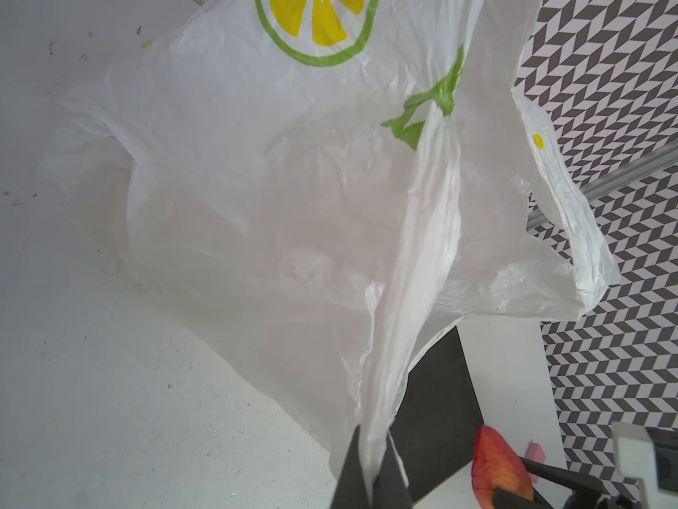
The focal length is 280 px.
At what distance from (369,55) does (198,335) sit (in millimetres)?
268

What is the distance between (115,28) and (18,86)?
0.409 ft

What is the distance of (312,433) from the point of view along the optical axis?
0.982ft

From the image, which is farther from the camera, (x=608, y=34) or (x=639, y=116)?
(x=639, y=116)

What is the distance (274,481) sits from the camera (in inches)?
10.85

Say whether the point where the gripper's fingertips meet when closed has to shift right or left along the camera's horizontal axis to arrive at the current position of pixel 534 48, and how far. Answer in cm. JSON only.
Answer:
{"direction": "right", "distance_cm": 31.6}

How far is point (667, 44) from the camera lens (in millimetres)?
447

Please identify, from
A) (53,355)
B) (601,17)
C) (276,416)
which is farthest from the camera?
(601,17)

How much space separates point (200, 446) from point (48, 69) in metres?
0.36

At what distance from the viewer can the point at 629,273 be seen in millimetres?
623

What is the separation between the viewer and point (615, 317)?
624 millimetres

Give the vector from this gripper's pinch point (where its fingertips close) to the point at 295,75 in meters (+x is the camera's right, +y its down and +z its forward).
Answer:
(-0.027, -0.143, 0.066)

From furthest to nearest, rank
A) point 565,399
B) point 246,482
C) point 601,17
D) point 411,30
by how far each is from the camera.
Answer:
point 565,399 > point 601,17 > point 246,482 > point 411,30

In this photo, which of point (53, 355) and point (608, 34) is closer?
point (53, 355)

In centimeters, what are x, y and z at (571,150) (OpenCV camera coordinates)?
(53.1, -22.1, 63.5)

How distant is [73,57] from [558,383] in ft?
3.41

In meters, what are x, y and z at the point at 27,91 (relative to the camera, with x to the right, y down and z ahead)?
(-0.279, -0.136, 0.288)

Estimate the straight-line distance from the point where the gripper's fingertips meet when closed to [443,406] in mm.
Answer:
387

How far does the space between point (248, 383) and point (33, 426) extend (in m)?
0.15

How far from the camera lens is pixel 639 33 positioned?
439 millimetres

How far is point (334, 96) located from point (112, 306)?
255 mm

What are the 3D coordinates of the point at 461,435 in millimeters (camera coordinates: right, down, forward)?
(188, 260, 410)

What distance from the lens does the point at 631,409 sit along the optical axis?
56.0cm

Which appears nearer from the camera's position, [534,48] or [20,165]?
[20,165]

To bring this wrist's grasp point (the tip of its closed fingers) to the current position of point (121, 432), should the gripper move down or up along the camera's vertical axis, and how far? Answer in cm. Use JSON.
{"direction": "down", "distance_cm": 7.9}

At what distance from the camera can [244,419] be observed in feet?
0.93

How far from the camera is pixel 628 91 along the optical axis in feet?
1.69
